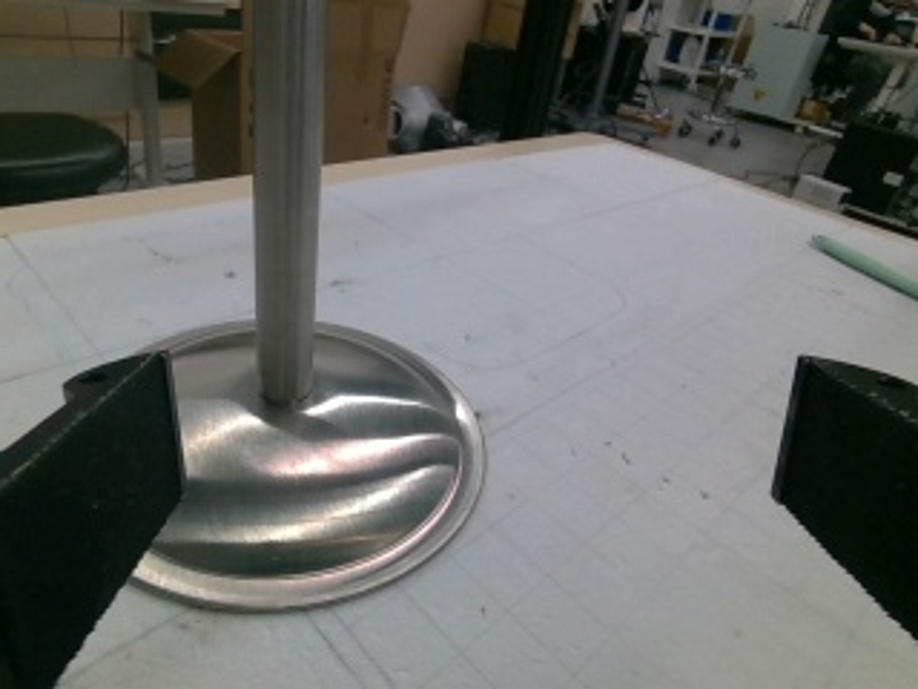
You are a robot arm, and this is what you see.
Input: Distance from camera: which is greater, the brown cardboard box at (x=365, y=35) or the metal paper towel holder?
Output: the brown cardboard box
